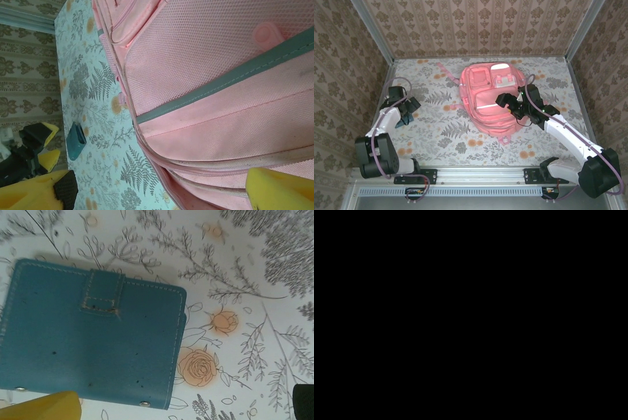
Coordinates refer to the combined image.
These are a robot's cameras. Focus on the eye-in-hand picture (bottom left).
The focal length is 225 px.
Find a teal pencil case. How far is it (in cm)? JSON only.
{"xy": [93, 341], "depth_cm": 13.4}
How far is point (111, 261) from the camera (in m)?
0.15
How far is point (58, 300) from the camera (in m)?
0.13
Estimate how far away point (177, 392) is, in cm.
16.3
